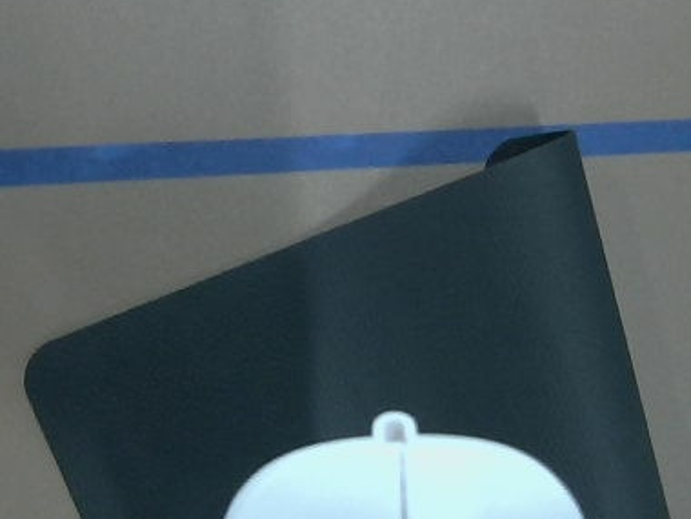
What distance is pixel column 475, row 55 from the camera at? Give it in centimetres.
24.9

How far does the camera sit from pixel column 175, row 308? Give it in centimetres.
23.2

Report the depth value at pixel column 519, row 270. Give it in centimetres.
23.7

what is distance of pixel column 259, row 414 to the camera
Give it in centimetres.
23.6

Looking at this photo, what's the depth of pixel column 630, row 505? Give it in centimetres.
24.3

